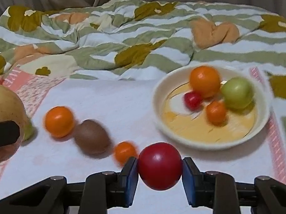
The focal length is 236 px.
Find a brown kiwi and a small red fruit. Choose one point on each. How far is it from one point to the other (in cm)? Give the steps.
Brown kiwi: at (92, 137), depth ≈ 34.4 cm
Small red fruit: at (160, 170), depth ≈ 12.9 cm
Difference in the image plane ≈ 10.0 cm
Depth difference = 34.4 - 12.9 = 21.5 cm
Distance = √(difference in the image plane² + depth difference²) = √(10.0² + 21.5²) = 23.7 cm
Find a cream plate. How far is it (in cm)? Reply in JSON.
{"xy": [259, 121], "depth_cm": 34.7}
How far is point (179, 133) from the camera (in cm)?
36.7
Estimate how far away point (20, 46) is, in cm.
98.1
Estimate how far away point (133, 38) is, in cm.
99.6
